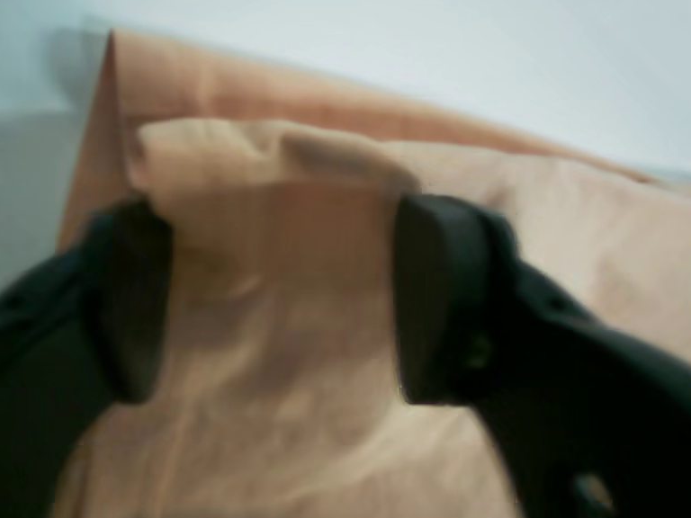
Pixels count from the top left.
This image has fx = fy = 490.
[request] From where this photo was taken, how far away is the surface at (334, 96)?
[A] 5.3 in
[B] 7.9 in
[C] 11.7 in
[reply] [A]
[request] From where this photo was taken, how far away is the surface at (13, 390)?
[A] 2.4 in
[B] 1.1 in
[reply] [A]
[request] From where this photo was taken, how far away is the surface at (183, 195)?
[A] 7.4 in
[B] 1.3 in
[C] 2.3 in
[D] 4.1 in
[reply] [D]
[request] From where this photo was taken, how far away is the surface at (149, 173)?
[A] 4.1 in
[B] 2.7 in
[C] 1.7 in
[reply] [A]
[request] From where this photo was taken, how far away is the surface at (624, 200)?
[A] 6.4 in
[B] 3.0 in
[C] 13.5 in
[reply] [A]
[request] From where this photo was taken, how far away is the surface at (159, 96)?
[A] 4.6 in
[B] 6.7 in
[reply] [A]
